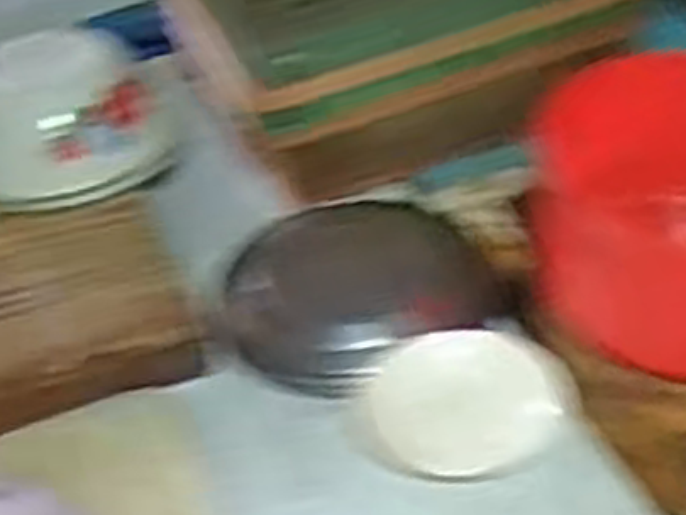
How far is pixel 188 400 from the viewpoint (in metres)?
0.79

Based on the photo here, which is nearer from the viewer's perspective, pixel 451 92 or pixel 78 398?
pixel 78 398

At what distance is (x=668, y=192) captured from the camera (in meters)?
0.82

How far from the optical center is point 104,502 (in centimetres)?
76.0

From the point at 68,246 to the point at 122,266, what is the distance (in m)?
0.05

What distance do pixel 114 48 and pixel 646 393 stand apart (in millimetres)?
474

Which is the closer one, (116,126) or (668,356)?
(668,356)

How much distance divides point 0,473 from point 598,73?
1.386 feet

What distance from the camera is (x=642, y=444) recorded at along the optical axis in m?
0.71

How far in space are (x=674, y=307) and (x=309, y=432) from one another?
0.22m

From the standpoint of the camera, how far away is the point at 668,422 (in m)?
0.69

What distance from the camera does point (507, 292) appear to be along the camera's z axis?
867 mm

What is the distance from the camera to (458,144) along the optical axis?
915 millimetres

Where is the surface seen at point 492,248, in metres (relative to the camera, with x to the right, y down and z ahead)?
(0.098, -0.006, 0.869)

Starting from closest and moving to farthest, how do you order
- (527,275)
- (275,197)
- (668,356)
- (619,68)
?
(668,356) → (619,68) → (527,275) → (275,197)

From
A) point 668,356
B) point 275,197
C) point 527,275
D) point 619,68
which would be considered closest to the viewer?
point 668,356

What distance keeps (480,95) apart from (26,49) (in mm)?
342

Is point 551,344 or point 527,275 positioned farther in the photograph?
point 527,275

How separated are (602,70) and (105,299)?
0.34 m

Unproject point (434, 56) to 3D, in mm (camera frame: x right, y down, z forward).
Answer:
(60, -133, 878)

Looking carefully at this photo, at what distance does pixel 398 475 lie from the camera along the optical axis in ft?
2.38

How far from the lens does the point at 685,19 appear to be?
937 mm

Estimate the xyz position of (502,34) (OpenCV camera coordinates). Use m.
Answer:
(0.107, -0.150, 0.896)
